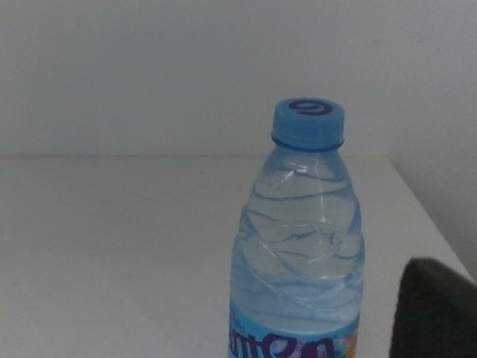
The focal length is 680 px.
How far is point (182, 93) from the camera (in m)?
0.623
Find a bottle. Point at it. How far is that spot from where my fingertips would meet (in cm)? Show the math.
Where the fingertips would meet: at (185, 315), depth ≈ 11.9 cm
Bottle: at (297, 243), depth ≈ 30.4 cm
Ahead = object depth - fingertip depth = 30.4 - 11.9 = 18.5 cm
Right of the fingertips ≈ 6.2 cm
Down from the fingertips ≈ 1.8 cm
Total distance = √(ahead² + right² + down²) = √(18.5² + 6.2² + 1.8²) = 19.6 cm
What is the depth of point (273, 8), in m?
0.588
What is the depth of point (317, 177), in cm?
29.9
